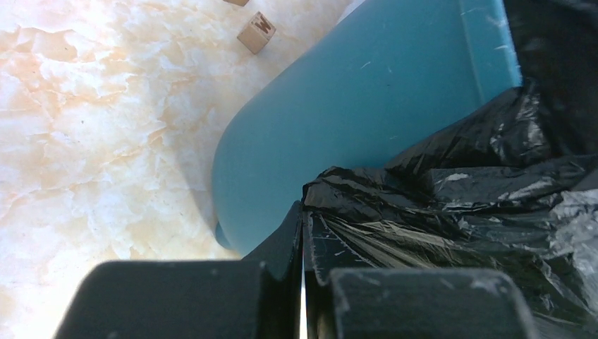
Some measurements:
Input: Distance of the spot at pixel <459, 103> from the lens? Use cm. Answer in a sentence.
Output: It's 10.3 cm away.
Input: What's the camera's distance to the spot at pixel <357, 94>? Use cm. Answer in a sentence.
Output: I'd say 13.8 cm.
Input: Is the spot at pixel <191, 124> less than 70 cm away from where the picture was taken?
Output: Yep
